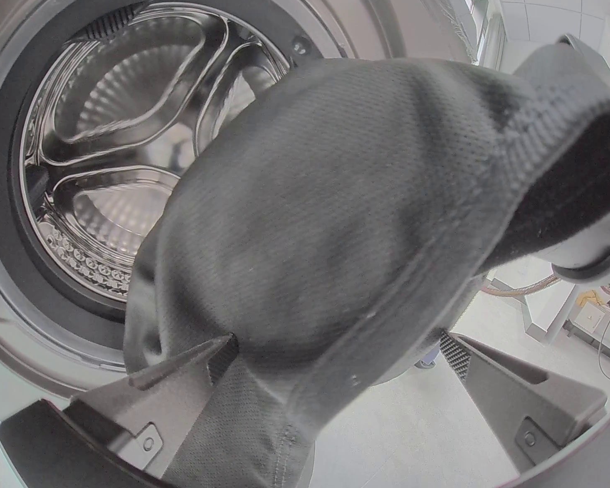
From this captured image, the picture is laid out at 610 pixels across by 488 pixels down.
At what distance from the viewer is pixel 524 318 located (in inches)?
48.41

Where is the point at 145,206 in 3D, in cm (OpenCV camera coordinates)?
(-29.7, -6.3, 35.2)

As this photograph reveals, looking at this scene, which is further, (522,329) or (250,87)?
(522,329)

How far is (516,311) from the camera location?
1361 millimetres

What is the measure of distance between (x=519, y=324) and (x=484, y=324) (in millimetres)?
563

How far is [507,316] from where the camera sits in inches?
47.54

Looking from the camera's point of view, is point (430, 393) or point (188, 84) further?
point (430, 393)

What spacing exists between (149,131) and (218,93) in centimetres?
13.5

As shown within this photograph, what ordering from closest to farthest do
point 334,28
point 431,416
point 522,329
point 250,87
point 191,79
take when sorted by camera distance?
point 334,28 < point 191,79 < point 250,87 < point 431,416 < point 522,329

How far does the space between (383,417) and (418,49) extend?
2.392ft

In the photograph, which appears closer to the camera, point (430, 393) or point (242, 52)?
point (242, 52)

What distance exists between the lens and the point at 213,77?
305 mm

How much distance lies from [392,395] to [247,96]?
2.736 ft

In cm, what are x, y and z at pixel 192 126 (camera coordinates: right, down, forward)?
(-19.8, -19.5, 32.0)

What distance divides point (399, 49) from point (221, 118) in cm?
32.1

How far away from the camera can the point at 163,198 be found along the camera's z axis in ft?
1.192

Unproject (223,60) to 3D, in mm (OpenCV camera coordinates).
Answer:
(-159, -324, 301)

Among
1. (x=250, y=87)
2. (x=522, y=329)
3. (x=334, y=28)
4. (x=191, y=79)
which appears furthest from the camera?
(x=522, y=329)

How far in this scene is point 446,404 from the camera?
50.0cm

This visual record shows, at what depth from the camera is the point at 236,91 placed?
0.347 m

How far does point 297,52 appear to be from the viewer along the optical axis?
130mm

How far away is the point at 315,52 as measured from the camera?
119 mm

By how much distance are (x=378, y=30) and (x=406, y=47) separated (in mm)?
39
